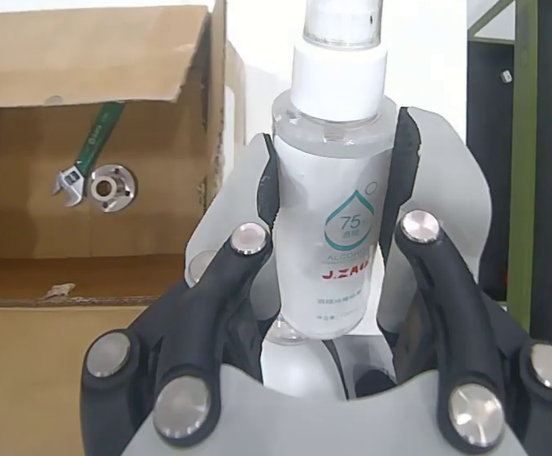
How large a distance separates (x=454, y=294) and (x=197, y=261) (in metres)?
0.055

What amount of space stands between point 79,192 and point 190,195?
0.127m

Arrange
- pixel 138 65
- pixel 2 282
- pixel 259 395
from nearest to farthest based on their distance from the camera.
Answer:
pixel 259 395 → pixel 138 65 → pixel 2 282

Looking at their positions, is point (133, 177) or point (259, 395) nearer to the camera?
point (259, 395)

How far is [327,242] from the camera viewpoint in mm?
124

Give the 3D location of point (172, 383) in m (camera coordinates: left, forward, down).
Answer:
(0.016, 0.068, 0.024)

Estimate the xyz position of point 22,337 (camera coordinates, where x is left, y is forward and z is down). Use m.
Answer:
(0.189, 0.334, 0.080)

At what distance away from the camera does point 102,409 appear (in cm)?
7.5

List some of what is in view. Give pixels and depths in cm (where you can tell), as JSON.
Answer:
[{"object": "green-handled wrench", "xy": [94, 153], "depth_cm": 48.6}, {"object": "clear spray bottle", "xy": [336, 200]}, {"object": "round metal fitting", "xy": [115, 186], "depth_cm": 48.1}]

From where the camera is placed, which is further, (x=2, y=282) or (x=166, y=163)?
(x=166, y=163)

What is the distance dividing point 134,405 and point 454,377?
0.177 feet

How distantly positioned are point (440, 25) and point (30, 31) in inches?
16.51

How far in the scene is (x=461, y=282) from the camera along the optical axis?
7.6 cm

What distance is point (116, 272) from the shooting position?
0.434 metres

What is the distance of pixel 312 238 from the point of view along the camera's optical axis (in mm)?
125

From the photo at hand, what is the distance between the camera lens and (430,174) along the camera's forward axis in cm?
9.7

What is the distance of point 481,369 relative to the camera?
64 mm

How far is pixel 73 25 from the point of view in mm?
297
